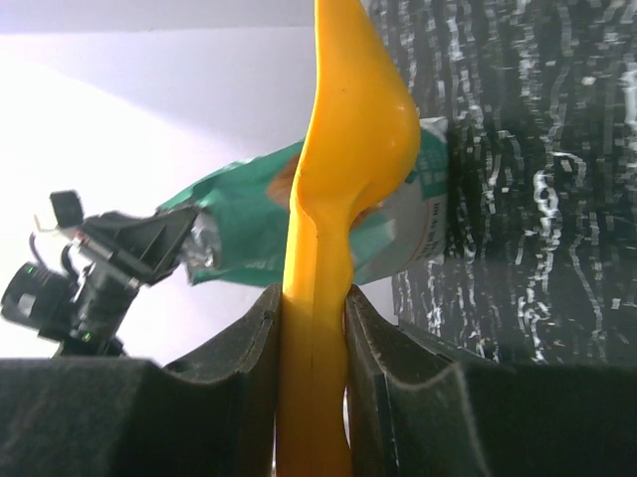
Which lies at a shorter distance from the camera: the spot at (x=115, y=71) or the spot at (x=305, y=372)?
The spot at (x=305, y=372)
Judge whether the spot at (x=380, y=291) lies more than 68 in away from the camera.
No
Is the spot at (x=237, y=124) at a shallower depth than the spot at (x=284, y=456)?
No
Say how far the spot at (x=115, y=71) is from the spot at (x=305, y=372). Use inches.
39.6 in
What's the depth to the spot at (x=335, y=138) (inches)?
5.1 in
